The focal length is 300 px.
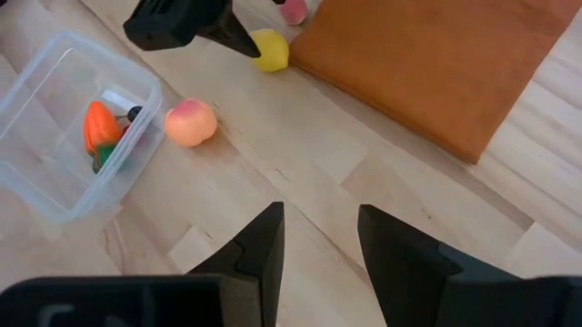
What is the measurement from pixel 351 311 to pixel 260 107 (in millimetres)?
234

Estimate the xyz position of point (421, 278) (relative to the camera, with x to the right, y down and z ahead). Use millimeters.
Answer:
(30, 25, 67)

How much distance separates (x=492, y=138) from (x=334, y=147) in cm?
15.7

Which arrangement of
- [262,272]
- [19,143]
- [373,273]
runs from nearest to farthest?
[262,272], [373,273], [19,143]

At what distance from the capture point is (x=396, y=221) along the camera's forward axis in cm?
9.0

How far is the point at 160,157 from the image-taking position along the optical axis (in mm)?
348

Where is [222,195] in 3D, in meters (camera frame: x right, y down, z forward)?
(-0.075, 0.032, 0.324)

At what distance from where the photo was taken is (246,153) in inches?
13.00

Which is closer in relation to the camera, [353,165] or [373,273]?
[373,273]

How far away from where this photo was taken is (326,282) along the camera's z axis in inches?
11.31

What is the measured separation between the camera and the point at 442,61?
31.4cm

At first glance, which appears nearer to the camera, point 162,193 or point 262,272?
point 262,272

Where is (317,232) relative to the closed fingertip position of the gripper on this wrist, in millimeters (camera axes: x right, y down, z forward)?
(17, 49, 190)

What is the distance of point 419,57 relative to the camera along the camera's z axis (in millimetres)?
318

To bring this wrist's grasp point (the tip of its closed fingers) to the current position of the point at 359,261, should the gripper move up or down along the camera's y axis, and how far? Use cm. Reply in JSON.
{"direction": "down", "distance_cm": 7.4}

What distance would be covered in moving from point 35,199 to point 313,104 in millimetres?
293

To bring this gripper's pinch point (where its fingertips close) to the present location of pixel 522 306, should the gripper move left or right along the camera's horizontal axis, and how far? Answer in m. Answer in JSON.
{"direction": "right", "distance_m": 0.023}

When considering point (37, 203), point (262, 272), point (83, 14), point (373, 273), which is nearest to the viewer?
point (262, 272)

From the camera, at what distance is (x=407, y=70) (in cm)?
31.7

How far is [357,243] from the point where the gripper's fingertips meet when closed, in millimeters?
199

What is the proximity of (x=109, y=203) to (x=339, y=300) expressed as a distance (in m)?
0.281

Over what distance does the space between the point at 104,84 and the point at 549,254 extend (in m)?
0.531

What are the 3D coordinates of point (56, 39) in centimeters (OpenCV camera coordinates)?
(-26.2, -14.3, 32.8)

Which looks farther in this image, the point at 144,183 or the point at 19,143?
the point at 19,143

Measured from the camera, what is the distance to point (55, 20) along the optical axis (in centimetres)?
43.4

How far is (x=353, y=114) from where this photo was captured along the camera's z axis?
0.321 metres

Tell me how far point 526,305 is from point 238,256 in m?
0.051
